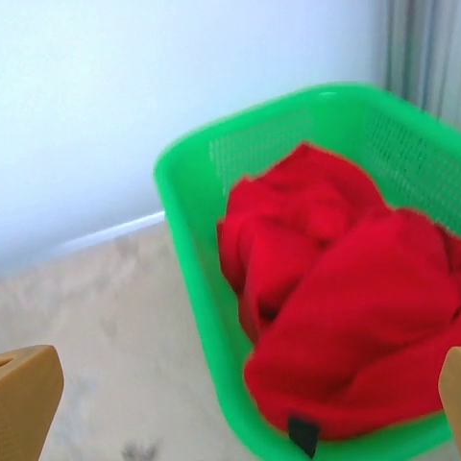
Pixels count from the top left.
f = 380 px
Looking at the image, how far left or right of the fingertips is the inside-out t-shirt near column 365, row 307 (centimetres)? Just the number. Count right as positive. +6.0
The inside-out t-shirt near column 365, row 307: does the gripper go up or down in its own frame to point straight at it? down
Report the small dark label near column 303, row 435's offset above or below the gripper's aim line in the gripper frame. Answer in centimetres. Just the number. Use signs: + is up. -9.3
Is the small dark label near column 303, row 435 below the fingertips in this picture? yes
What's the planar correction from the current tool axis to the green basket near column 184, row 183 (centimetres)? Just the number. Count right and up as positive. -7.3, -7.1
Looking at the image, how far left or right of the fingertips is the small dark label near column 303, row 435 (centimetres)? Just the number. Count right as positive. +2.5
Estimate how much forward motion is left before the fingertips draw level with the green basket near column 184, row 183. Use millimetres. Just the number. 323
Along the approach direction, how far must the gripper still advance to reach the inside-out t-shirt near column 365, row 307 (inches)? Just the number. 3.5
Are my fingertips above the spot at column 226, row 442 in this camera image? yes
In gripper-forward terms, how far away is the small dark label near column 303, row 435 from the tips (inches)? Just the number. 1.8
